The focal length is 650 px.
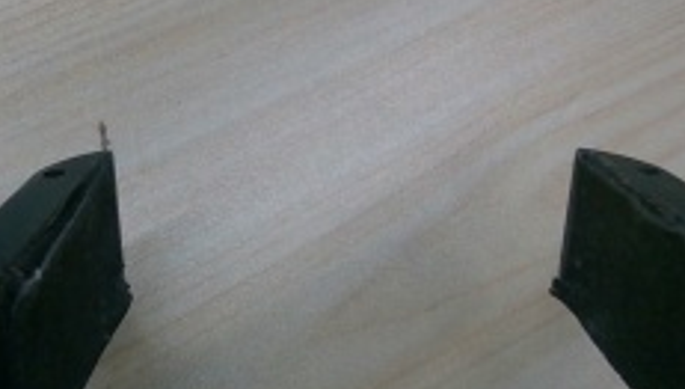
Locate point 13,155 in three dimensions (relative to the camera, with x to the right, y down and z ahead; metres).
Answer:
(-0.061, -0.007, 0.115)

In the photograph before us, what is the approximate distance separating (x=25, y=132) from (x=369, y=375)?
7.7 centimetres

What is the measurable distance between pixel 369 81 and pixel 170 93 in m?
0.041

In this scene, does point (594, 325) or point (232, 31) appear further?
point (232, 31)

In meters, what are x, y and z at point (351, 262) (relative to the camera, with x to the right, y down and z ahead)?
(0.001, 0.012, 0.120)

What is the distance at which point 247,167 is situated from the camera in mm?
123

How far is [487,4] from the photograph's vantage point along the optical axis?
14.6cm

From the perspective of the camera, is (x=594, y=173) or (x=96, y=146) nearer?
(x=594, y=173)

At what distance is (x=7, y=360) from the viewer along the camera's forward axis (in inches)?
2.42

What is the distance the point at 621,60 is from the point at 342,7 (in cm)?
6.4

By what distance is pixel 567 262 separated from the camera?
0.107m

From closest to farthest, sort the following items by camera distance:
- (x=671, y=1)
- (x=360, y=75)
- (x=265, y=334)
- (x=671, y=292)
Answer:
(x=671, y=292)
(x=265, y=334)
(x=360, y=75)
(x=671, y=1)

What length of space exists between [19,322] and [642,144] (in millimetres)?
126

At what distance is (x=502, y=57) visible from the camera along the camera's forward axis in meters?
0.142

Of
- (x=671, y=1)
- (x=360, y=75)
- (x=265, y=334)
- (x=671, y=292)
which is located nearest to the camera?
(x=671, y=292)

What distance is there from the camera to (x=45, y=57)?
0.122 meters

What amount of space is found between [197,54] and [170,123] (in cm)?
1.6

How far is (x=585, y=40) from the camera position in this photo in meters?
0.148

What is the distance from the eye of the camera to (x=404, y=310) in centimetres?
11.9

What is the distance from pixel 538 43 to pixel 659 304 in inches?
3.18

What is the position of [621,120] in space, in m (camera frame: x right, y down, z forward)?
(0.060, -0.016, 0.142)

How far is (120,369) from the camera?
0.350 ft
